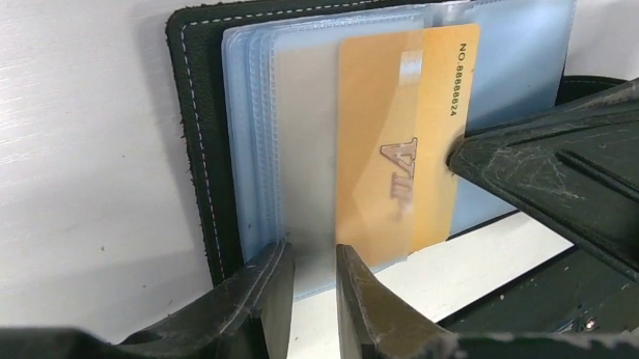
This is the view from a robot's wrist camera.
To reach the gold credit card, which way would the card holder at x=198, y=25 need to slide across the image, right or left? right
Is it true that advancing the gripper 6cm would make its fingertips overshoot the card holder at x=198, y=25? yes
